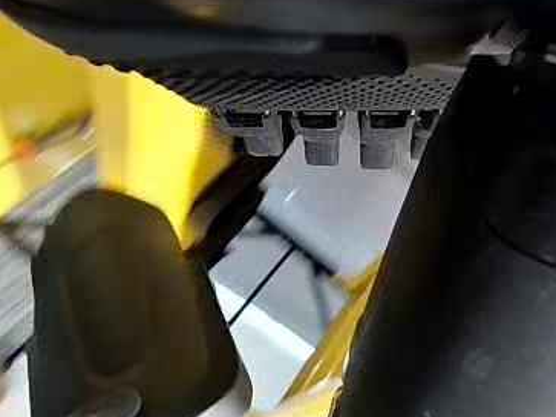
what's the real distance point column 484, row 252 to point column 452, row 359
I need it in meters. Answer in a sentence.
Taking depth into account, point column 484, row 252 and point column 452, row 359 are 0.019 m apart.
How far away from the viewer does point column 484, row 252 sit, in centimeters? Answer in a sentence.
The z-distance from the camera to point column 484, row 252 is 6.0 cm.
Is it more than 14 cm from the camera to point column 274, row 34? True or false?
False
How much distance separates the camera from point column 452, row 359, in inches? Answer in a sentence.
Point column 452, row 359 appears at a camera distance of 2.7 in.
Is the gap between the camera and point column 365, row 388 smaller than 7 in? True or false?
True
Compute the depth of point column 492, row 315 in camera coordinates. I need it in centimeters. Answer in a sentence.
Measured from the camera, point column 492, row 315 is 6.3 cm away.
